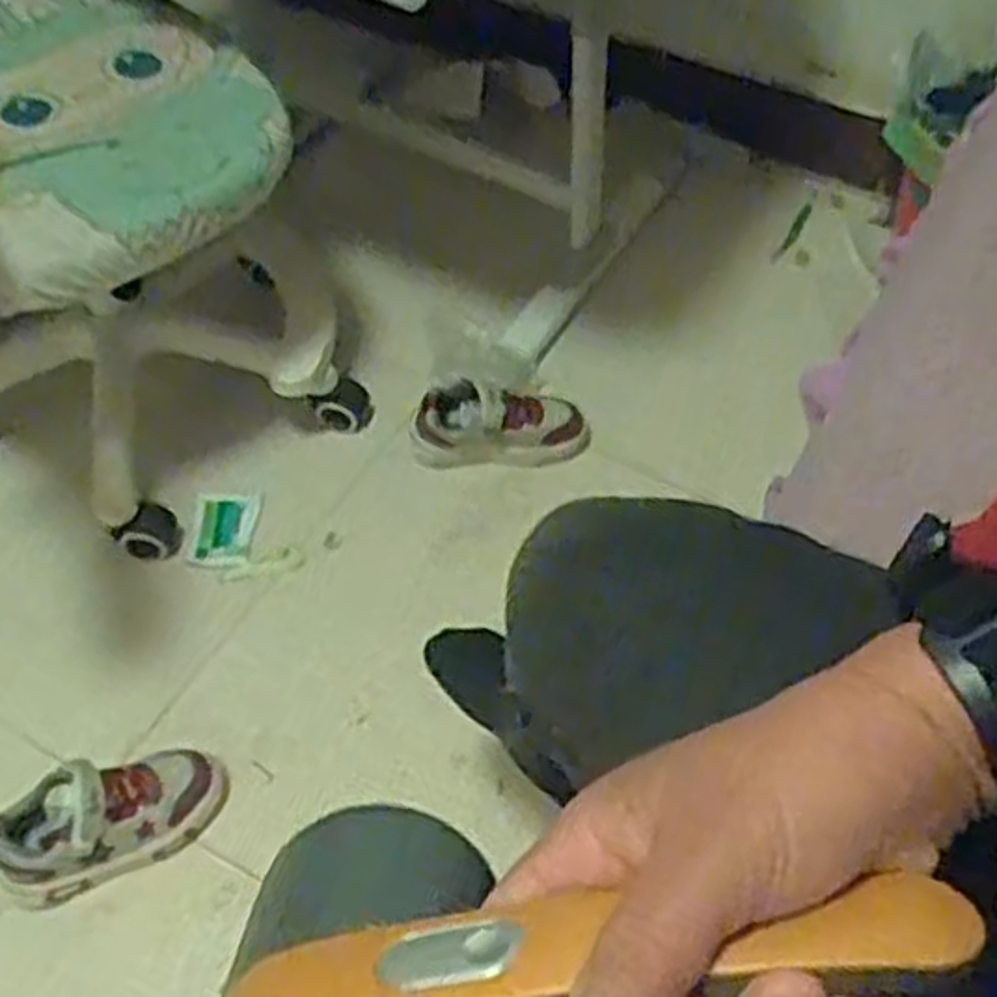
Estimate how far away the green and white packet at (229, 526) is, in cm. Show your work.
Edge pixels: (224, 495), (224, 567)
Physical span: about 8.0 cm
Span in the image = 567 - 495 = 72 px
Focal length: about 1200 px
Depth = focal length * physical span / span in the image = 1200 * 8.0 / 72 = 133.3 cm
